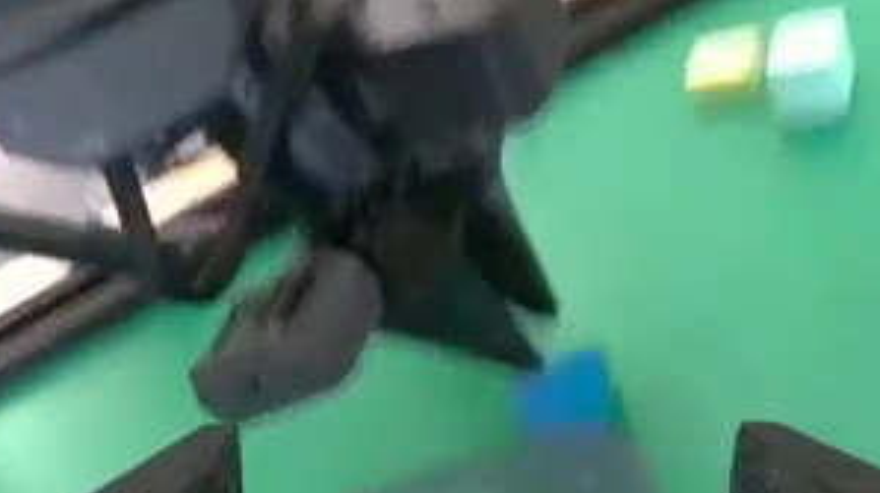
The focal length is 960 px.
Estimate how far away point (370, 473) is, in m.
0.380
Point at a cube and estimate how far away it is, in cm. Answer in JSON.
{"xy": [810, 51], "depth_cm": 40.6}
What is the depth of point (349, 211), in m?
0.275
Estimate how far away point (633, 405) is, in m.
0.345
